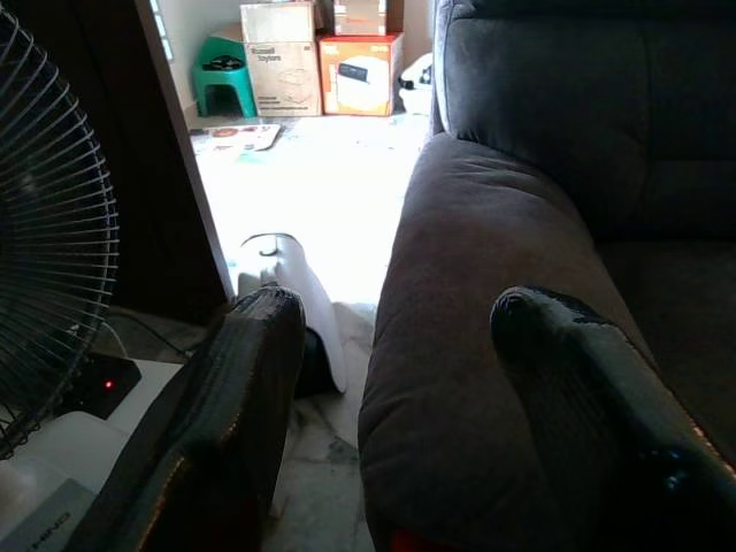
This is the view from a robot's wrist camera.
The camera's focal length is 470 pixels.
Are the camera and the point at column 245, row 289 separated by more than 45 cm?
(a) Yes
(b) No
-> (a)
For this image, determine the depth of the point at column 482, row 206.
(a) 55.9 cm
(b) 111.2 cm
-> (a)
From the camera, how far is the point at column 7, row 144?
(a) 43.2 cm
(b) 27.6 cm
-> (b)
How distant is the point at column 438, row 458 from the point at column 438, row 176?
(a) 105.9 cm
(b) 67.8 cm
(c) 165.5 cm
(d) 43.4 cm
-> (d)
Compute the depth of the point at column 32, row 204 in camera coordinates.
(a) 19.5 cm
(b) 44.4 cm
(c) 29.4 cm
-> (c)
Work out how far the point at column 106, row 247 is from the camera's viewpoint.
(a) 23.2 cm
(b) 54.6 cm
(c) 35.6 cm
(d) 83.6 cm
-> (c)
